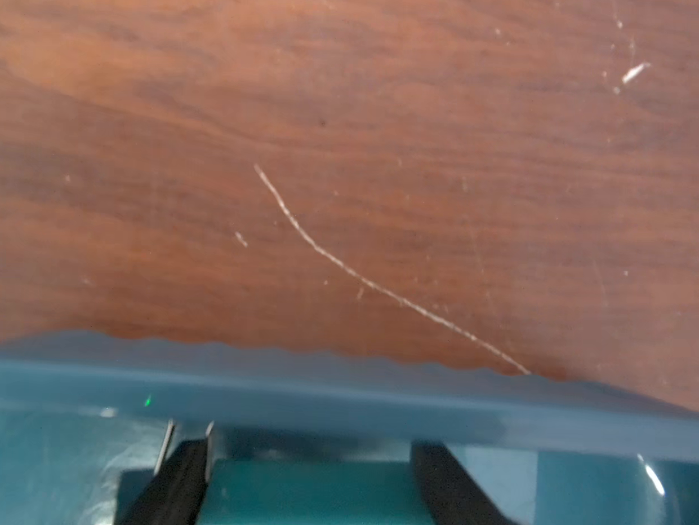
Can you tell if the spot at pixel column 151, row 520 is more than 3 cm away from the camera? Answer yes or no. yes
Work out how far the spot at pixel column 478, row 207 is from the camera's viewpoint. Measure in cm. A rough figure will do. 13 cm
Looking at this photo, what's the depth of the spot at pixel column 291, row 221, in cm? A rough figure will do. 12 cm
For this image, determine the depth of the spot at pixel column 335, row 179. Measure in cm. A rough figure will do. 12 cm
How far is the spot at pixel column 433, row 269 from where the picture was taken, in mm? 131 mm
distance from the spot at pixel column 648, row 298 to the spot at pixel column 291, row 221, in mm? 124 mm
